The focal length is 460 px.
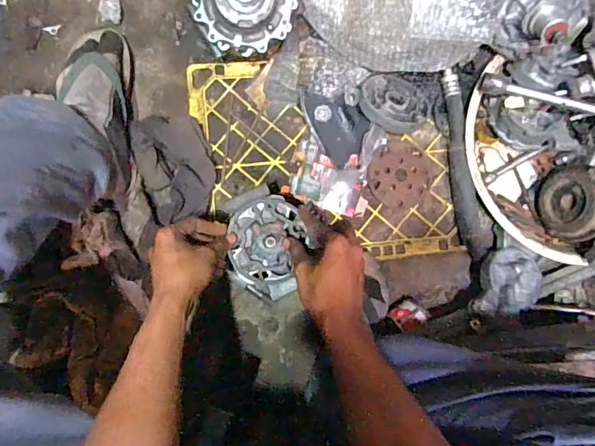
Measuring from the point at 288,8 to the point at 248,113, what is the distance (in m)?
0.172

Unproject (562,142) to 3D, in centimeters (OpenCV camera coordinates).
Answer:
(38.8, -12.0, 66.8)

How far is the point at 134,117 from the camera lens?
0.678 m

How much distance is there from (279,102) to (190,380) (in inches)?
17.29

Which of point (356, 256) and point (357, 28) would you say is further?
point (357, 28)

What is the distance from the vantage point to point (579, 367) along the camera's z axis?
2.079 feet

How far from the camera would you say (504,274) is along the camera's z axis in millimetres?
664

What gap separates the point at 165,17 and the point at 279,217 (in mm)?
371

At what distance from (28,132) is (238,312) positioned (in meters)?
0.381

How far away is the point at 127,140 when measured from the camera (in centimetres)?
63.2

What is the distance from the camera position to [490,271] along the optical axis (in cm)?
67.6

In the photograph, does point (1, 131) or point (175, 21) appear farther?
point (175, 21)

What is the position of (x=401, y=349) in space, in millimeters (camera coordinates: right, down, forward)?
(132, 161, 595)

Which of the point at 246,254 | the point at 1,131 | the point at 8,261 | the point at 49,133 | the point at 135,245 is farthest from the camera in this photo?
the point at 135,245

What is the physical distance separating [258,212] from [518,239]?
15.74 inches

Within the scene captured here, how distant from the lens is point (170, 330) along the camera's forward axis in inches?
17.42

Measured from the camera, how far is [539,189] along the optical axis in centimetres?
72.1

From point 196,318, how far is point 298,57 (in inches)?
16.89

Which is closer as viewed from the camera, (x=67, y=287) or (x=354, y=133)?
(x=67, y=287)

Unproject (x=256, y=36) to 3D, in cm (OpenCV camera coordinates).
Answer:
(-5.5, -24.6, 58.2)

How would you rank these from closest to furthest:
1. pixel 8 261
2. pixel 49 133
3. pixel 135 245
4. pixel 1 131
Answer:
pixel 8 261 → pixel 1 131 → pixel 49 133 → pixel 135 245

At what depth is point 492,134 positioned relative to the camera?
732 millimetres

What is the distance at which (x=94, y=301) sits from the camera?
65.4 cm
